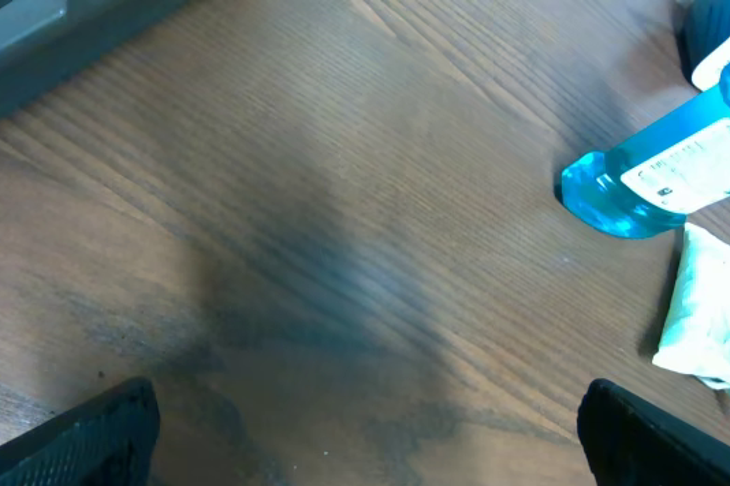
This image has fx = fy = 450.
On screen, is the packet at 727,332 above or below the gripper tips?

above

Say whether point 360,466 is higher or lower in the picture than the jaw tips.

lower

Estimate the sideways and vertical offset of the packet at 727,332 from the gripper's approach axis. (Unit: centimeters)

20.3 right, then 7.9 down

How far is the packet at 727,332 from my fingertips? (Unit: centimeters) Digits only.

25.4

